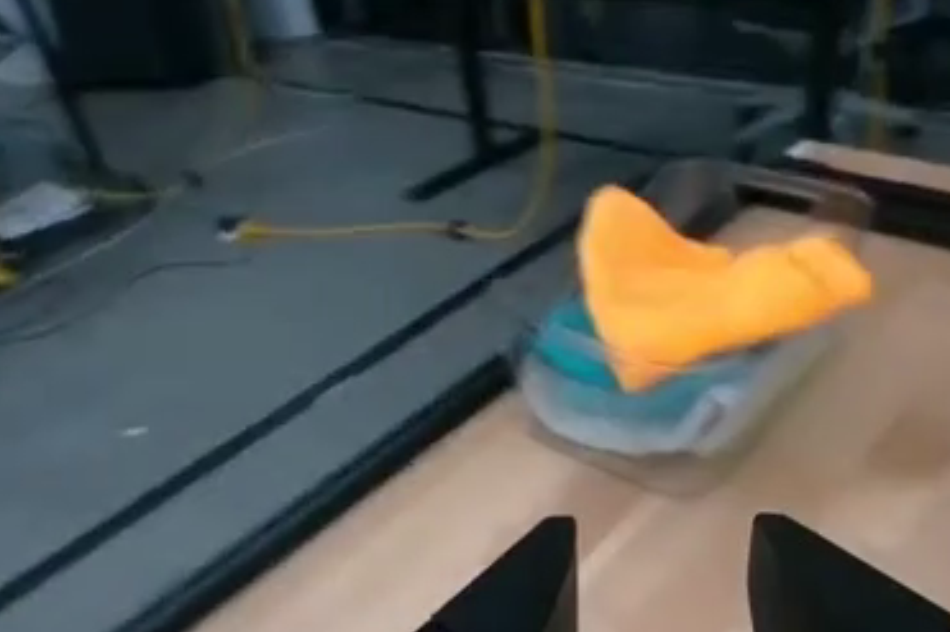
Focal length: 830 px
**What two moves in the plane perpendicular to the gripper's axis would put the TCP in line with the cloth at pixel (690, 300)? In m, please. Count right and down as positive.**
(+0.053, +0.046)

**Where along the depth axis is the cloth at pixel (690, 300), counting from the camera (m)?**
0.495

